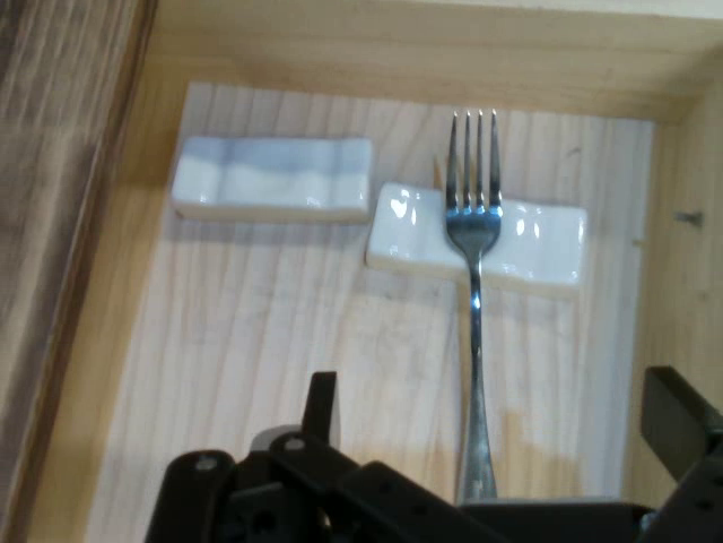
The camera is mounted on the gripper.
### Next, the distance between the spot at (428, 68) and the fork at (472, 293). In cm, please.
12 centimetres.

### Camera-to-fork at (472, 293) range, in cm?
33 centimetres.

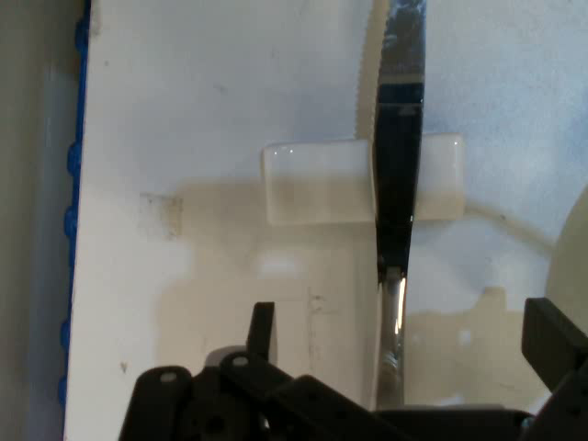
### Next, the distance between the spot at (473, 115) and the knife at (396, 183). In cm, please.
4 centimetres.

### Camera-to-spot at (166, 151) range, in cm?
24 centimetres.

